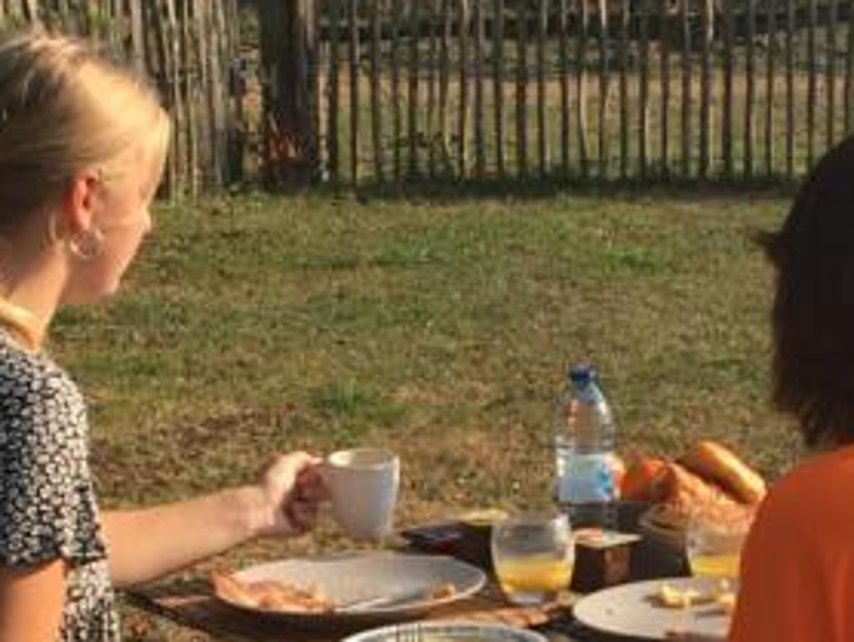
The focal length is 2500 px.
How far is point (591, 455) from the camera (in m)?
3.73
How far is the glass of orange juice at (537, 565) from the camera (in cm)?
336.9
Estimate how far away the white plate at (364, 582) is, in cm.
344.5
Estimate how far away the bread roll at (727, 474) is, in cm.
357.8
